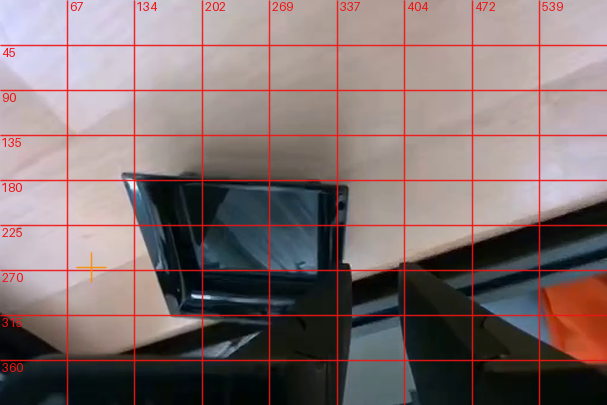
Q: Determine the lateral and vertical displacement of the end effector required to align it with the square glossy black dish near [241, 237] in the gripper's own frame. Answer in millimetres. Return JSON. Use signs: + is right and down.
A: {"right_mm": -39, "down_mm": -2}
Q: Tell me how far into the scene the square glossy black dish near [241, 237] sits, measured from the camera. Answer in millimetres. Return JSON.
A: {"estimate_mm": 132}
